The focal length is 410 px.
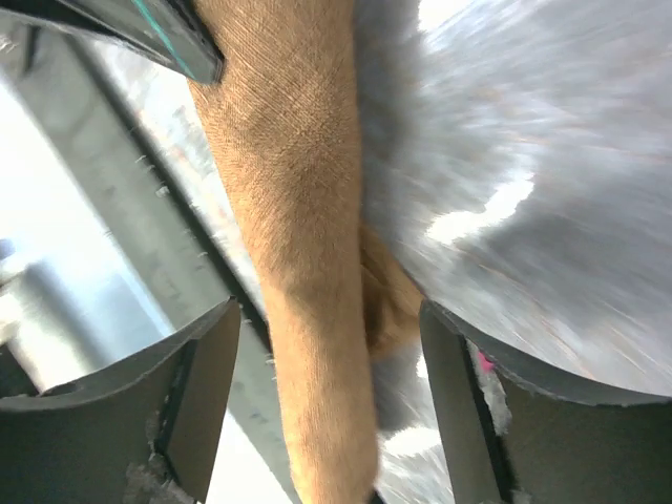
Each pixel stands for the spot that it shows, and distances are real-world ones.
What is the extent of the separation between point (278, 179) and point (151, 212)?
18.8 cm

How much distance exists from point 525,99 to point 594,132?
0.071 feet

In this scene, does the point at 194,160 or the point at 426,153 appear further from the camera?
the point at 194,160

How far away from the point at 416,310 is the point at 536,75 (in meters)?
0.104

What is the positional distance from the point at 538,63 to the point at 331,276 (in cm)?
9.6

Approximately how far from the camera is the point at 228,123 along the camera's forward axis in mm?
131

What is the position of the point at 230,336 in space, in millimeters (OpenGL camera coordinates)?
(-35, -28, -137)

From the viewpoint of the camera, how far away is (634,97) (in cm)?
10.8

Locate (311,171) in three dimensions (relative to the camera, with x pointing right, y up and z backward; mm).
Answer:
(-8, 27, -137)

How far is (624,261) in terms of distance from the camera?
12.7 cm

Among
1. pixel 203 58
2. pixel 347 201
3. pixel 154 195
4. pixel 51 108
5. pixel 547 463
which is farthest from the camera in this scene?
pixel 51 108

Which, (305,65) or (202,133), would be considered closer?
(305,65)

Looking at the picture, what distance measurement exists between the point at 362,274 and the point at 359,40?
9.7cm

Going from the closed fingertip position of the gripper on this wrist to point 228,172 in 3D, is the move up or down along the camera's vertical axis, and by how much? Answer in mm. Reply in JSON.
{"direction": "up", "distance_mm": 49}

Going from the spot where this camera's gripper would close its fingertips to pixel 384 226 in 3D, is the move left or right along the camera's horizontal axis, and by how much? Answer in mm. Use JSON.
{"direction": "right", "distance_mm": 24}

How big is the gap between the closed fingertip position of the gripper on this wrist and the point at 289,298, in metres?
0.018

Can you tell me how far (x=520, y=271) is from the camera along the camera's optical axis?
0.487ft

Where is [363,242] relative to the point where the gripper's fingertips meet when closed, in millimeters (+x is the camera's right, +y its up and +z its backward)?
(15, 26, -34)

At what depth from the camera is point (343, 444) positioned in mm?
187

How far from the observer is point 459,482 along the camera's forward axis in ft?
0.350

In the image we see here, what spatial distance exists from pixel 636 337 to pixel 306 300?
11.4 cm

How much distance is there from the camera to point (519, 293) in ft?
0.501

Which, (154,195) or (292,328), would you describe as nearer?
(292,328)

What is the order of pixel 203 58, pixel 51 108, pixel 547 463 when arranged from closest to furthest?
pixel 547 463 < pixel 203 58 < pixel 51 108

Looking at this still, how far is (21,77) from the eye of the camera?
30.9cm

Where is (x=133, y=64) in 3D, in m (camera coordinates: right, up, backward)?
(-0.112, 0.106, -0.228)

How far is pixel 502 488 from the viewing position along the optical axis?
80 mm
